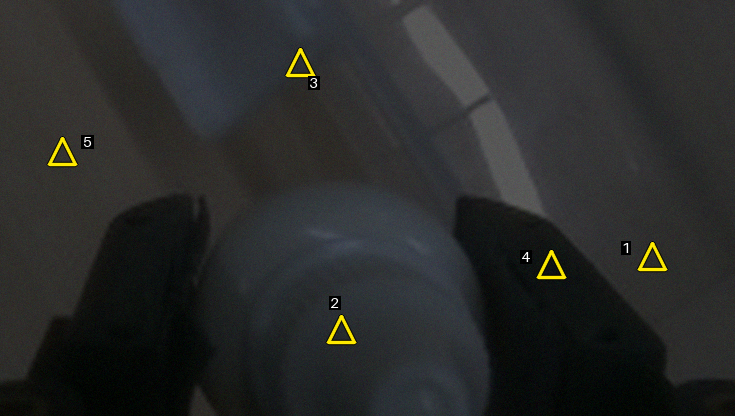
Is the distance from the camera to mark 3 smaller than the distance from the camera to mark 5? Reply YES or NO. YES
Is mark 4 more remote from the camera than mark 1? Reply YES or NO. NO
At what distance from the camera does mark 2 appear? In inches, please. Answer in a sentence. It's 3.1 inches away.
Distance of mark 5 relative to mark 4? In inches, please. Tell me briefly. approx 8.2 inches
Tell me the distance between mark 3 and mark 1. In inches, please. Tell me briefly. About 6.1 inches.
